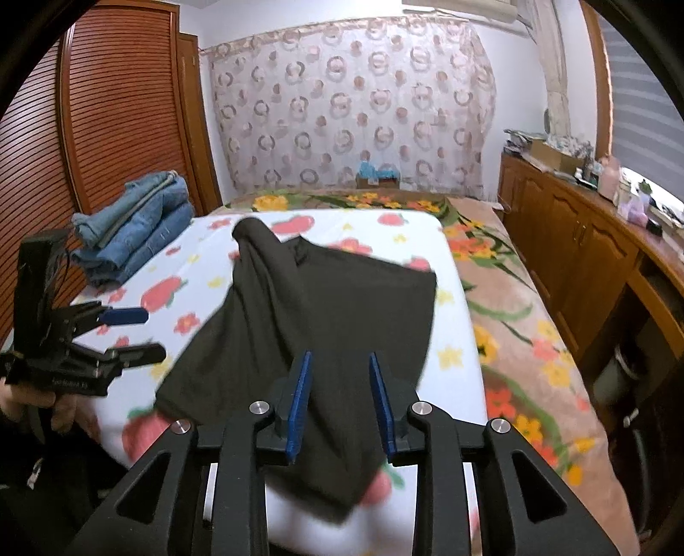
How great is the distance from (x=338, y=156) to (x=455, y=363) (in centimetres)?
203.9

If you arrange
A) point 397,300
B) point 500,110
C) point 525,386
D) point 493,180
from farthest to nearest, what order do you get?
1. point 493,180
2. point 500,110
3. point 525,386
4. point 397,300

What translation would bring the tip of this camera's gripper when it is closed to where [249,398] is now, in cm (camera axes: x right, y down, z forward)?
(-7.8, 5.2, 8.4)

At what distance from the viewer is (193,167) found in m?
1.167

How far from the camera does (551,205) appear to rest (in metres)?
1.091

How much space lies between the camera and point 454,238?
943mm

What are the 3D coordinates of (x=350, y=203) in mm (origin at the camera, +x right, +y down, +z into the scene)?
(59, -458, 1277)

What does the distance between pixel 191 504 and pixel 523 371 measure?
59.5 centimetres

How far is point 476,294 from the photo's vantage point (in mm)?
665

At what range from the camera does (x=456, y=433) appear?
0.065 metres

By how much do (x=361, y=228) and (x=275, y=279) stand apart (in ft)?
0.679

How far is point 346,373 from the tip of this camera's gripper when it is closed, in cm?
10.5

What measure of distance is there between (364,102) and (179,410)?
2.116 meters

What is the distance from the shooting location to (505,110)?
1.372 metres

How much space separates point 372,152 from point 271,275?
1.898 metres

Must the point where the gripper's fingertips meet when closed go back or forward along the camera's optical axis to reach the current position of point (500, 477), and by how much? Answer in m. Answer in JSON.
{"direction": "back", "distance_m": 0.082}

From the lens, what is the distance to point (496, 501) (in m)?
0.044

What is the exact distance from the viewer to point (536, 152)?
1198mm

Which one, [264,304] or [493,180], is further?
[493,180]

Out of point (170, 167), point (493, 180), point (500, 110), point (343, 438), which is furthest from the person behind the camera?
point (493, 180)

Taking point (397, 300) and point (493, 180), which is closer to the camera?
point (397, 300)

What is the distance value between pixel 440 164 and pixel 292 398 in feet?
6.965

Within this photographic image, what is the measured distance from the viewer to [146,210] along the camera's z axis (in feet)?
1.278

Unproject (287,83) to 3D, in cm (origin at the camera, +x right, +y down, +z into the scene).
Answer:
(-38.8, -163.9, 157.2)

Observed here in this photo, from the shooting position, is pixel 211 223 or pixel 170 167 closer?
pixel 211 223

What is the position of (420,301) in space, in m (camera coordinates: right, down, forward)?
(0.093, 0.006, 0.294)

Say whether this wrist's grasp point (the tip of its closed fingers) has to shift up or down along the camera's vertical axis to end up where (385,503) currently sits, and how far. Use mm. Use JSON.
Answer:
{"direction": "down", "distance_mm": 102}
